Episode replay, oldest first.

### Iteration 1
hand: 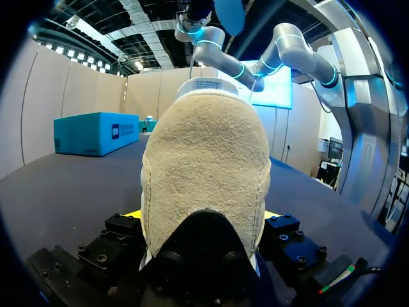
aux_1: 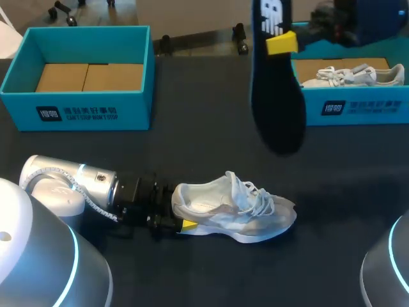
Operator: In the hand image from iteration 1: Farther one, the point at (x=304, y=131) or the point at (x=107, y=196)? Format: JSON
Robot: {"result": "point at (x=304, y=131)"}
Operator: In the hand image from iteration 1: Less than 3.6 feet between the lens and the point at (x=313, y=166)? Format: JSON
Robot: {"result": false}

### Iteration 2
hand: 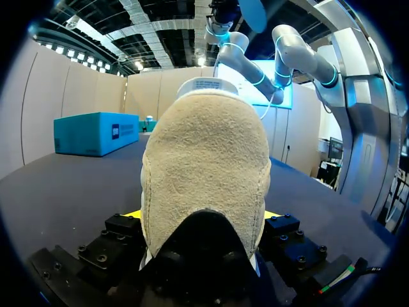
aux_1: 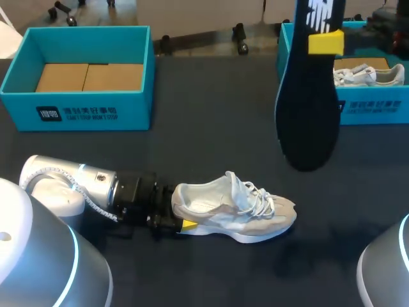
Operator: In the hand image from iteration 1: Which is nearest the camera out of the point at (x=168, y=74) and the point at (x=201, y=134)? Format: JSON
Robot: {"result": "point at (x=201, y=134)"}
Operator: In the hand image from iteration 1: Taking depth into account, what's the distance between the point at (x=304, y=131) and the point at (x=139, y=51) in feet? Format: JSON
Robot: {"result_ft": 18.3}
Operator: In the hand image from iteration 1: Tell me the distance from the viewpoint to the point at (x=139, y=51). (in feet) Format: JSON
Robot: {"result_ft": 11.2}
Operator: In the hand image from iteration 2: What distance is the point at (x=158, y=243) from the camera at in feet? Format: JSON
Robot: {"result_ft": 0.2}
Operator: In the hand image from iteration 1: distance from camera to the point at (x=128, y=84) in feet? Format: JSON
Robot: {"result_ft": 7.3}
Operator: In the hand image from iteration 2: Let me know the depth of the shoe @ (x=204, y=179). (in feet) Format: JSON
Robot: {"result_ft": 0.2}
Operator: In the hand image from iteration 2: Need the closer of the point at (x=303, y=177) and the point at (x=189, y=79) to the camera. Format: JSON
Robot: {"result": "point at (x=303, y=177)"}
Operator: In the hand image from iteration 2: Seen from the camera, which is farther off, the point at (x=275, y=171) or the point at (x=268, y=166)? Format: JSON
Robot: {"result": "point at (x=275, y=171)"}
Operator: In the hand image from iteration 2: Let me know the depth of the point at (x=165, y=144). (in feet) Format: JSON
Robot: {"result_ft": 0.2}
